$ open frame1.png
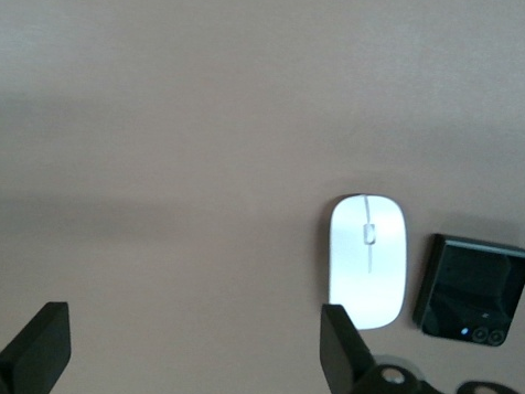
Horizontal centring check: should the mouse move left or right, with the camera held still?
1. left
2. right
1
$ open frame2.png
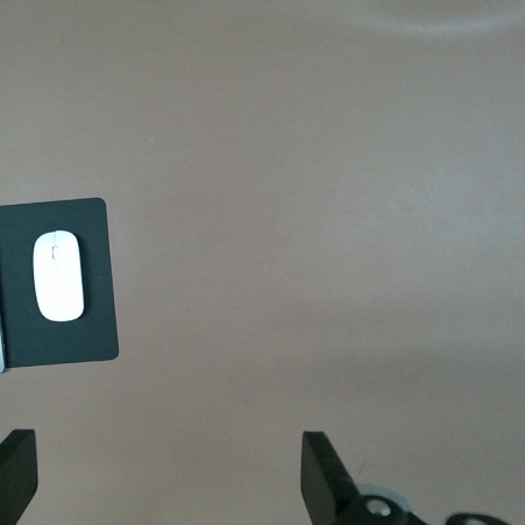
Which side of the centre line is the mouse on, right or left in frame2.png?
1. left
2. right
1
